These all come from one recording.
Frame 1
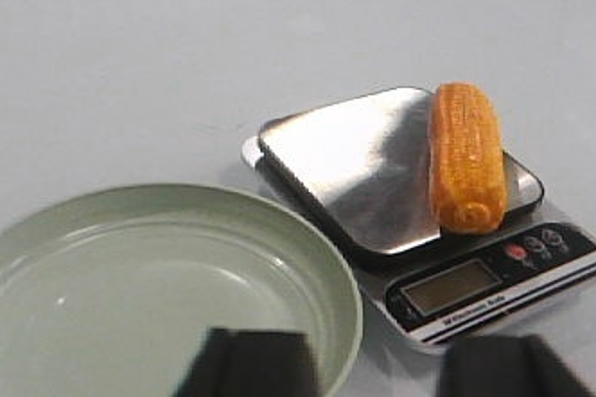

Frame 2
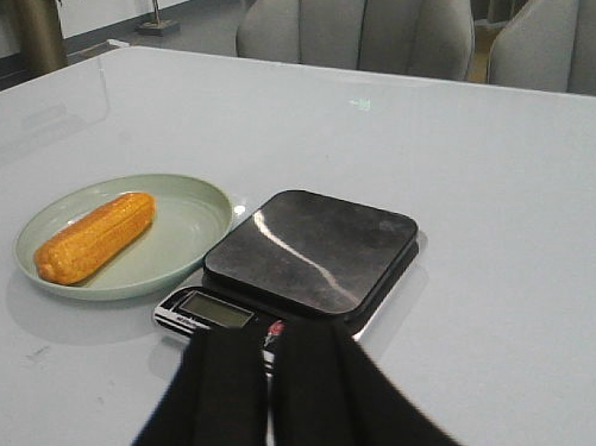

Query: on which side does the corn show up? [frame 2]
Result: Left.
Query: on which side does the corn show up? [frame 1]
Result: Right.
